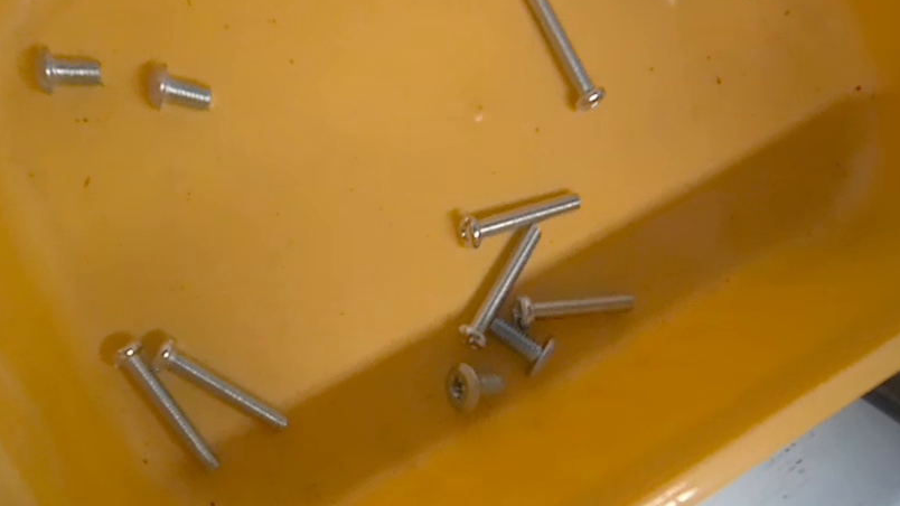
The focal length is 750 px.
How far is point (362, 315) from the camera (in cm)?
18.1
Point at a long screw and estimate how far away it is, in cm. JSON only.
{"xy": [169, 355], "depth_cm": 16.9}
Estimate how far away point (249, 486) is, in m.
0.173
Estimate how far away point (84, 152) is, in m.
0.171
